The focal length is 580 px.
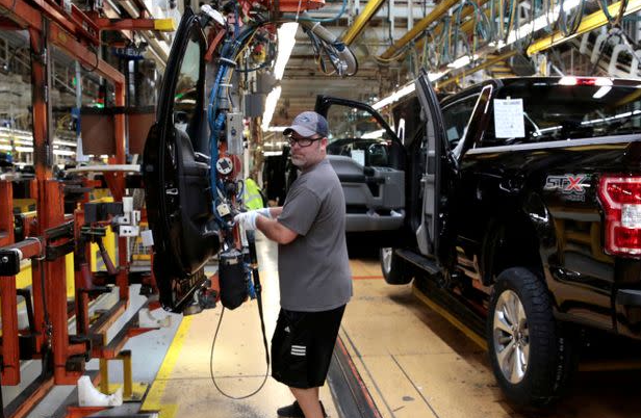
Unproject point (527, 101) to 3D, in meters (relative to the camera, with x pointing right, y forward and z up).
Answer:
(1.53, 4.22, 0.80)

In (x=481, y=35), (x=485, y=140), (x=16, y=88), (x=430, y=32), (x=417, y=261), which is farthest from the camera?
(x=16, y=88)

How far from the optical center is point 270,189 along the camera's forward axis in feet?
55.3

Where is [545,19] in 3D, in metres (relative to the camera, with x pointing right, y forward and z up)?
(2.34, 5.93, 1.98)

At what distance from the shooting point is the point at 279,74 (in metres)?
8.86

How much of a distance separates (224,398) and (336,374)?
814mm

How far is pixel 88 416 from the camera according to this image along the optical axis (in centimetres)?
354

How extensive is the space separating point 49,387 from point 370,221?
3.03 meters

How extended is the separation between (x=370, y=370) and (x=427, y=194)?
1365mm

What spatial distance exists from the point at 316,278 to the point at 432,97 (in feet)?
6.32

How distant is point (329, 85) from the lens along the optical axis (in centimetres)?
1700

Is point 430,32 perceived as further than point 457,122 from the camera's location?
Yes

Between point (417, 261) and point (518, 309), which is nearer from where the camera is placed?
point (518, 309)

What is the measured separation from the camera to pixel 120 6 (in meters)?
4.66

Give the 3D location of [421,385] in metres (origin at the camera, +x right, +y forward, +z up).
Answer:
(0.68, 3.84, -1.18)

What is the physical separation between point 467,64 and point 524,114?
4.21 metres

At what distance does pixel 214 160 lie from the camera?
293 cm

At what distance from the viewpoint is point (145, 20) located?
4.28 m

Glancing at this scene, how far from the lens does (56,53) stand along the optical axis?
32.3 ft

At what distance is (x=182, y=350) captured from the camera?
4.63 meters

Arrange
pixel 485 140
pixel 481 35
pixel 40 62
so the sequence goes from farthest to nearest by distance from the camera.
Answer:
pixel 481 35 > pixel 485 140 > pixel 40 62

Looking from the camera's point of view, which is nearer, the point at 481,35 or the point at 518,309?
the point at 518,309

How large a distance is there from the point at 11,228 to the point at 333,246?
1.49m
